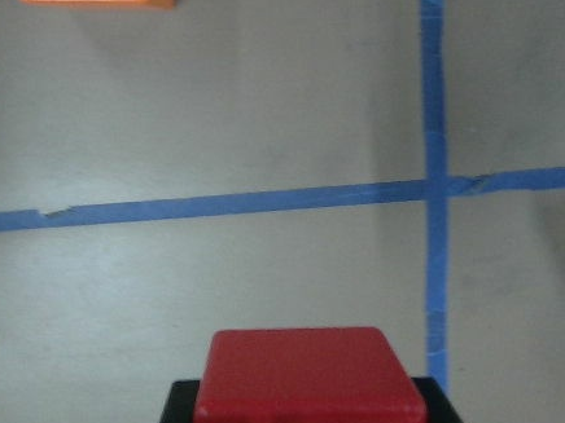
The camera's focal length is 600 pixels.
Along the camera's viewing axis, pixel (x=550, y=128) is 27.5 centimetres out.
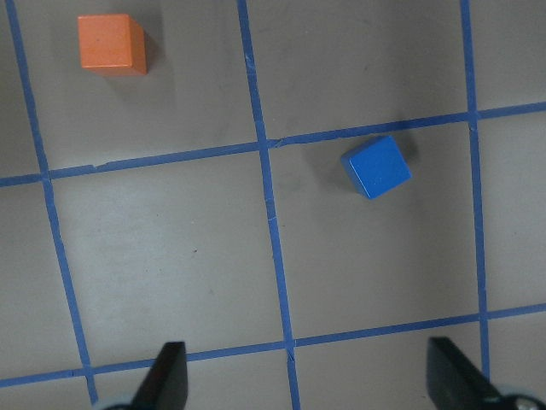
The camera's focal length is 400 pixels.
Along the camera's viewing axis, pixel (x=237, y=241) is 46.0 centimetres out.
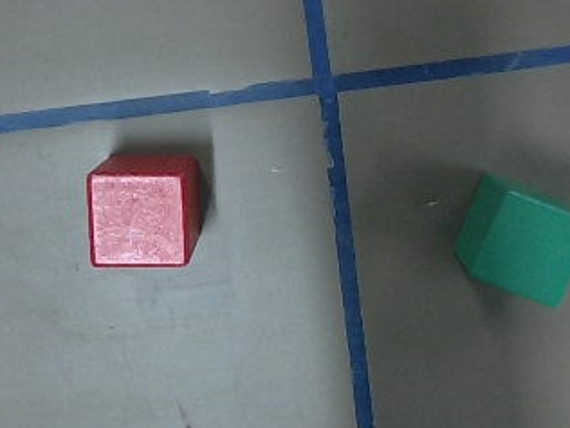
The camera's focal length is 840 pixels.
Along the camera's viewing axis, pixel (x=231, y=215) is 46.6 centimetres out.
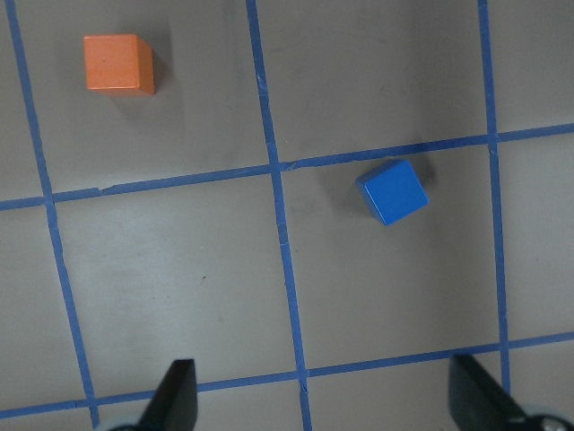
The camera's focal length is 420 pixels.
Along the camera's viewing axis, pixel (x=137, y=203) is 45.1 centimetres out.
